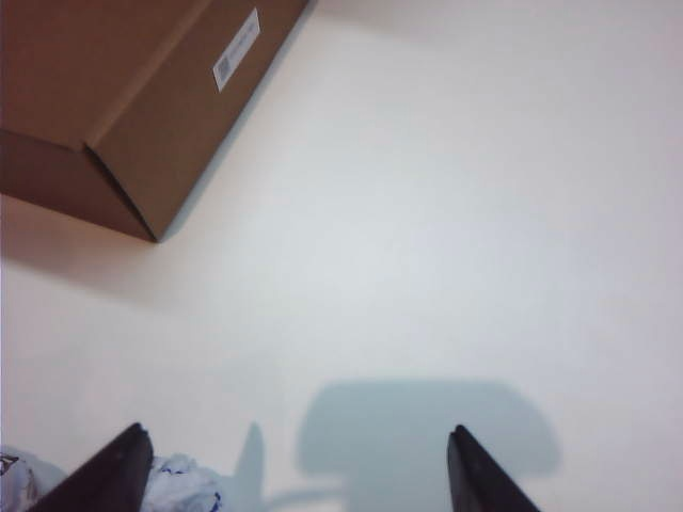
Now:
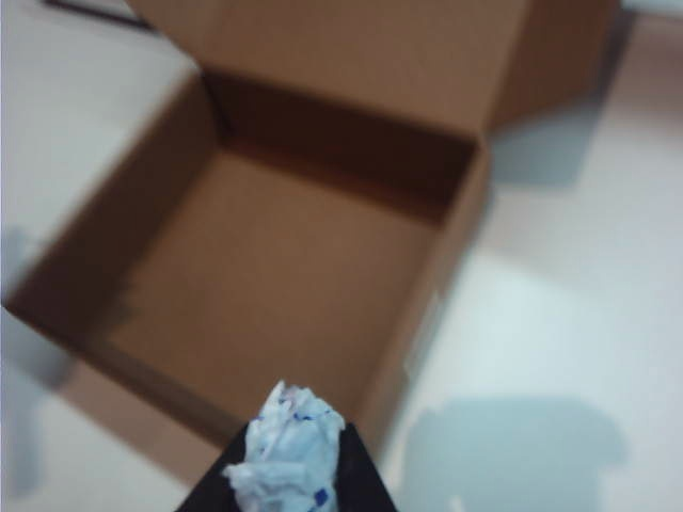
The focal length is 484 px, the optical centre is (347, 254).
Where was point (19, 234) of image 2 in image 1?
out of view
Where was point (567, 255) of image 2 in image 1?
[396, 17]
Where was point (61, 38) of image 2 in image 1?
out of view
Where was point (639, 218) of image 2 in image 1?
out of view
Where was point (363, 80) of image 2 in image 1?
out of view
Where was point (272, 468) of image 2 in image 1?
moved
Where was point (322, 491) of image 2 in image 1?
moved
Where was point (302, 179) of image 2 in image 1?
out of view
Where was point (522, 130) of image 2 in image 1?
out of view
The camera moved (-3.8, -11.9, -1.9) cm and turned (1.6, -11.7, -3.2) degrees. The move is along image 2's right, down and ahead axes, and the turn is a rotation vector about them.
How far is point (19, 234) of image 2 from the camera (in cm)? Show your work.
Same point in image 1: out of view, so can't triangulate
Depth ~ 36.6 cm
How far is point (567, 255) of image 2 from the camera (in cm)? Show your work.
Same point in image 1: (396, 17)
Lens distortion: small
With the camera's turn undone = (396, 17) rotated by (-1.6, 11.7, 3.2) degrees = (512, 29)
Shift in y = 29 - 255 = -226 px
Pixels from centre = 29 - 254 = -225 px
Depth = (focal length * move down - pixels from centre * move ahead) / shift = (484 * (-11.9) - (-225) * (-1.9)) / (-226) = (-5759.6 - 427.5) / (-226) = -6187.1 / (-226) = 27.4 cm
